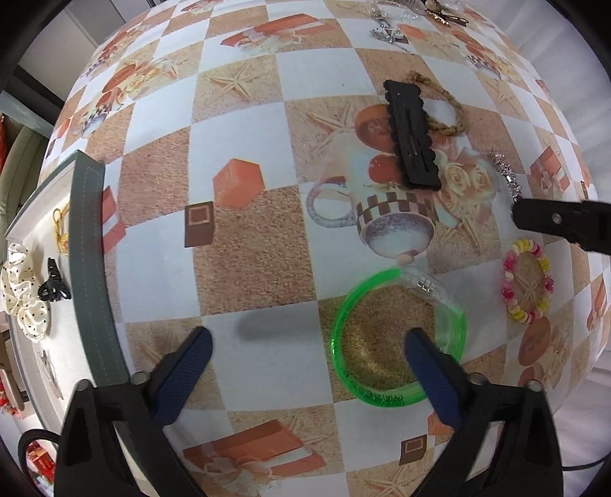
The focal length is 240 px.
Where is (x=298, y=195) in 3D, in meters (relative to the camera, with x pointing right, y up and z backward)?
(-0.005, 0.036, -0.126)

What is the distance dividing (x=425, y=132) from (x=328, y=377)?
16.1 cm

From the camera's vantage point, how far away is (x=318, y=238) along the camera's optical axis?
12.4 centimetres

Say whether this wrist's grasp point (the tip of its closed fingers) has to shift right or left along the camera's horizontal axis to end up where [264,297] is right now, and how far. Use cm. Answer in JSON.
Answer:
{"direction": "left", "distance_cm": 2.3}

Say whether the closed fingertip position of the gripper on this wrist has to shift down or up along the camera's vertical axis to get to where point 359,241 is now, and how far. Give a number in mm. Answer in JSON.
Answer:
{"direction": "up", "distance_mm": 45}

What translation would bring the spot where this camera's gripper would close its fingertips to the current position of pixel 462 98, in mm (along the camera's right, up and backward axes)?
(131, 173, -2)

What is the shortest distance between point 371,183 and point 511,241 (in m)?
0.116

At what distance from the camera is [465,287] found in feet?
0.401

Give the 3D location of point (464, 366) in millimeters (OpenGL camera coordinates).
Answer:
(103, -69, -119)

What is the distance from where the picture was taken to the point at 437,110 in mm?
131

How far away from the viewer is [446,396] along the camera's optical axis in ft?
0.206

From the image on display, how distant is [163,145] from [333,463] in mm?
249

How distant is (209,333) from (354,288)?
0.078m

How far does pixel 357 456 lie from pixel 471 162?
218 millimetres

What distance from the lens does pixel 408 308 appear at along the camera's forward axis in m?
0.122

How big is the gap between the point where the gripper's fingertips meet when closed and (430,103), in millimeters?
180

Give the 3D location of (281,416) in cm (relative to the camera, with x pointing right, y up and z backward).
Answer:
(-1.6, -9.2, -11.8)

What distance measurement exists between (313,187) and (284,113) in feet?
0.188

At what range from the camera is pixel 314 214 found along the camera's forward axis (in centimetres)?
12.5

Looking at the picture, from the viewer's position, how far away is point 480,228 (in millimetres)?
125

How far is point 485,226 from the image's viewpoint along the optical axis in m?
0.125

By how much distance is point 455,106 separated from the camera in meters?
0.131
